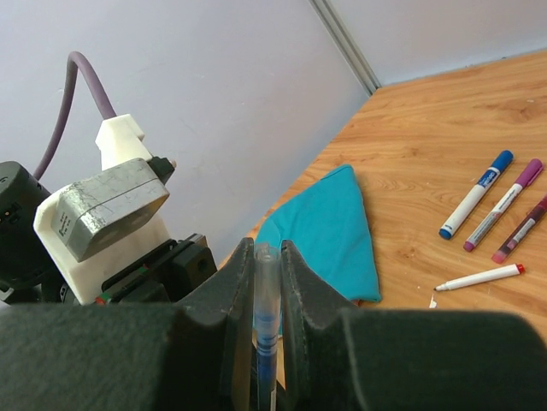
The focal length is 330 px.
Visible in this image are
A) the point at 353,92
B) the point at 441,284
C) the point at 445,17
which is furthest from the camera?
the point at 353,92

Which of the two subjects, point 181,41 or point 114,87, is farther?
point 181,41

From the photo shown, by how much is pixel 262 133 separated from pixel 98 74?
0.375 meters

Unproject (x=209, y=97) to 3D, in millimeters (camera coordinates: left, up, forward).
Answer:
(140, 243, 759)

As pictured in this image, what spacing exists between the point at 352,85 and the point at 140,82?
561mm

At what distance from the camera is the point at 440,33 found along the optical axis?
2.194 ft

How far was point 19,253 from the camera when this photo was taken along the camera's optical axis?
18.8cm

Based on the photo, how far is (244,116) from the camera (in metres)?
0.803

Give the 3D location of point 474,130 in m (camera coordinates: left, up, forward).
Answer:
(-0.296, 0.106, 0.479)

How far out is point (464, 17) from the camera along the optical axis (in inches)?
24.19

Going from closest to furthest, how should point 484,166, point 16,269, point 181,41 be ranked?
1. point 16,269
2. point 484,166
3. point 181,41

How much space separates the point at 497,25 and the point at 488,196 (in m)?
0.396

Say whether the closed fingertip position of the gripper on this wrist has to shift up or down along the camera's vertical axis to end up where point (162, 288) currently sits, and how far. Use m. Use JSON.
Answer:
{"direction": "down", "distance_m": 0.026}

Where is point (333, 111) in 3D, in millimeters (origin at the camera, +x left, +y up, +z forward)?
(-172, 252, 913)

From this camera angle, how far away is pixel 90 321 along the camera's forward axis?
0.109ft

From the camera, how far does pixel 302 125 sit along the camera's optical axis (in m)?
0.876

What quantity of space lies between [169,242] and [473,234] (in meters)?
0.325

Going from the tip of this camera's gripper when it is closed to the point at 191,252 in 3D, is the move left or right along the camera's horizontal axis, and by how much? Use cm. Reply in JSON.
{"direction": "left", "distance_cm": 3.8}

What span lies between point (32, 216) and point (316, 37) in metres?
0.838

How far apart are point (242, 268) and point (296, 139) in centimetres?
79.3

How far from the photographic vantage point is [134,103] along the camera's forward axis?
69.1 cm

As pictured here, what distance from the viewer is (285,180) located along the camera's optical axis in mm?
875

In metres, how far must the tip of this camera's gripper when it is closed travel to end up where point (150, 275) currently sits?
0.063

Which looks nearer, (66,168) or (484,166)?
(484,166)

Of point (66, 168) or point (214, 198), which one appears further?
point (214, 198)

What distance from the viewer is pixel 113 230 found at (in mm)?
141

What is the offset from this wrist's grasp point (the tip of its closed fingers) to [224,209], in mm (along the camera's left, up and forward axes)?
(108, 5, 664)
